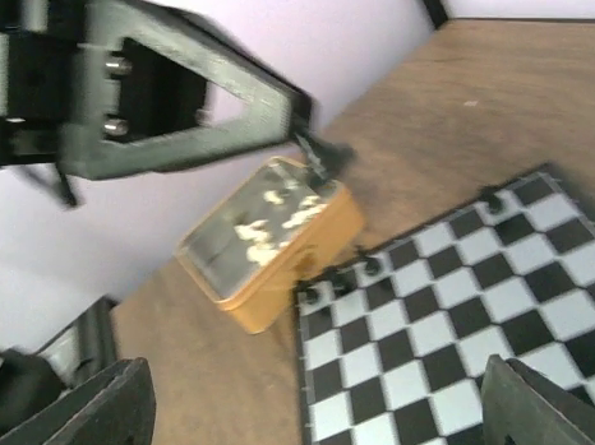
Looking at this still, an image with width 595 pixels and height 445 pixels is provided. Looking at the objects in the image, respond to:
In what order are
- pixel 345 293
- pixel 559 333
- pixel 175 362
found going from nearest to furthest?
pixel 559 333, pixel 345 293, pixel 175 362

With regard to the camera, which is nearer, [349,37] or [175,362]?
[175,362]

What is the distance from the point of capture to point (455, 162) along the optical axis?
1.773ft

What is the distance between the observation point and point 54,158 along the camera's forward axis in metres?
0.18

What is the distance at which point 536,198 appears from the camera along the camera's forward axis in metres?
0.42

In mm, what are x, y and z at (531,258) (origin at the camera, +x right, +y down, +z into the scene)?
(182, 28, 382)

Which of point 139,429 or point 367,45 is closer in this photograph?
point 139,429

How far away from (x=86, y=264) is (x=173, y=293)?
18.1 cm

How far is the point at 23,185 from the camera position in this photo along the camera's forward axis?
2.269 feet

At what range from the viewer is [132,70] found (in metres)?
0.17

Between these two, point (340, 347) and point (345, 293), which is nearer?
point (340, 347)

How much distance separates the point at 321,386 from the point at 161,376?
9.24 inches

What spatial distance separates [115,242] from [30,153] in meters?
0.62

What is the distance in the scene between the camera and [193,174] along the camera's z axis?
784 mm

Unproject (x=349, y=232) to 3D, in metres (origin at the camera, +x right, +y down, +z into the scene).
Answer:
(0.056, 0.011, 0.539)

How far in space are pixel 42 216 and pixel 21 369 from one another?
310 millimetres

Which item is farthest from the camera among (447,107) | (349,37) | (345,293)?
(349,37)

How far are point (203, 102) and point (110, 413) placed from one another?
0.15m

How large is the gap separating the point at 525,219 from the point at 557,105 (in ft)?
0.59

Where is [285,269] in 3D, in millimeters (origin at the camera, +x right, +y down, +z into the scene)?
(-12, 48, 513)

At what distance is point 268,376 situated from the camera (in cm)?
47.5

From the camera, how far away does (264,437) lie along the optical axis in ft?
1.40

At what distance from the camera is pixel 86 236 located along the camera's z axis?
750mm
